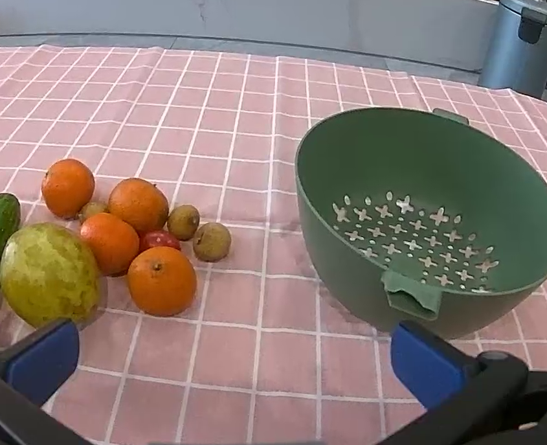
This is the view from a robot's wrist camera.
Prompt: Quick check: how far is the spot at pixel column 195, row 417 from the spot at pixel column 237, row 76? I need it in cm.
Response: ~43.3 cm

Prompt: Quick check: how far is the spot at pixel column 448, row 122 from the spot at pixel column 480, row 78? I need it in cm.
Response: ~144.3 cm

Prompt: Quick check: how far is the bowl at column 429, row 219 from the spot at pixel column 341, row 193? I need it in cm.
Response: ~8.2 cm

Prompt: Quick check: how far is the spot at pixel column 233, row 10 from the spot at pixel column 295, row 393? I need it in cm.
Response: ~164.8 cm

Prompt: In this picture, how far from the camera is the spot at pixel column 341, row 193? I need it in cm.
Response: Roughly 38.9 cm from the viewpoint.

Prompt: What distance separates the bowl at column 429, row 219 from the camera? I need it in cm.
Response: 40.1 cm or so.

